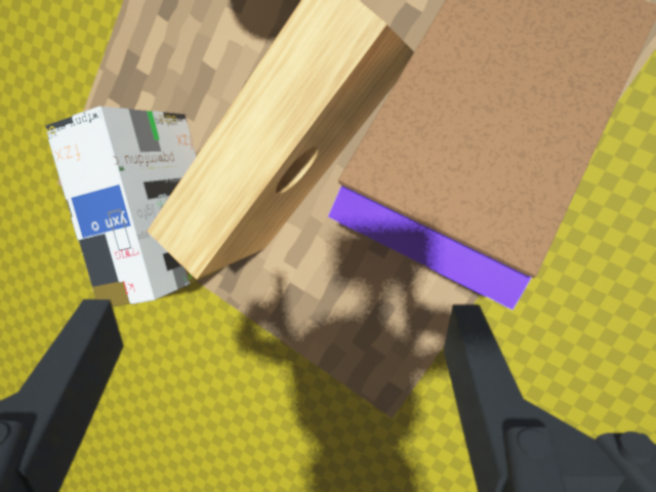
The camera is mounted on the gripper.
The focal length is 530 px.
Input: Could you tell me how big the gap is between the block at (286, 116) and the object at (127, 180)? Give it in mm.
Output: 12
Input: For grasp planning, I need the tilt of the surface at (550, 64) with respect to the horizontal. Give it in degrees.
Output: 32
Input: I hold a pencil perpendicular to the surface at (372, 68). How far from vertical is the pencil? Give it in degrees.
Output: 90
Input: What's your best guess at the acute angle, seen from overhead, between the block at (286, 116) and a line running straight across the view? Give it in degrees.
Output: 50
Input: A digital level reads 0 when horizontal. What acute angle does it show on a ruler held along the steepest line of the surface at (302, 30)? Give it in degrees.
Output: 0
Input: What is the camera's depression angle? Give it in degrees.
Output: 69
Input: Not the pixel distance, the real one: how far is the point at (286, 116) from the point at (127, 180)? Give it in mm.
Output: 104
